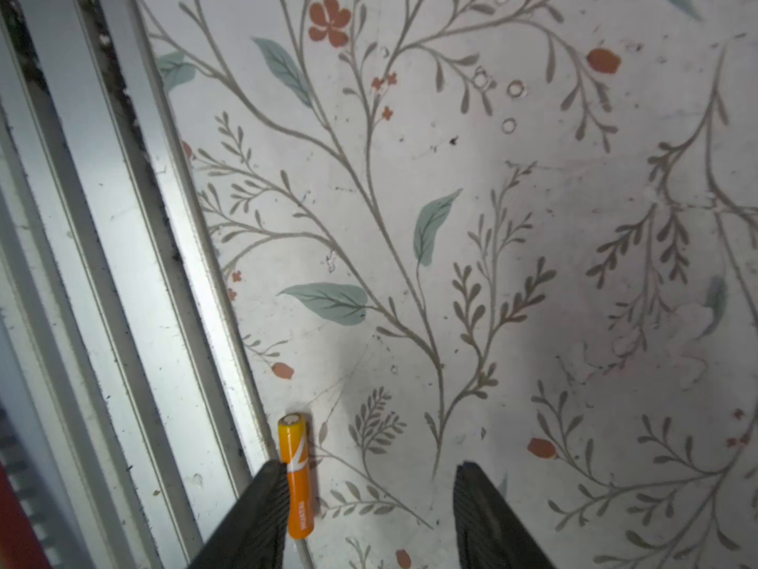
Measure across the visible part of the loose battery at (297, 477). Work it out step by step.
True size: about 4.8 cm
Endpoints: (292, 414), (302, 539)
Size in pixels = sqrt((302 - 292)^2 + (539 - 414)^2) = 125 px
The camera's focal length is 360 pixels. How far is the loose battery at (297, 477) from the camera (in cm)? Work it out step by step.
Depth = focal length * true size / size in pixels = 360 * 4.8 / 125 = 13.8 cm
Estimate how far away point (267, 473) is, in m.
0.09
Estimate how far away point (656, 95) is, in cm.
12.4
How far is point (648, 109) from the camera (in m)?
0.12
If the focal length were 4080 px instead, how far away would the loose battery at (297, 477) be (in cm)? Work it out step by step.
Depth = focal length * true size / size in pixels = 4080 * 4.8 / 125 = 156.7 cm
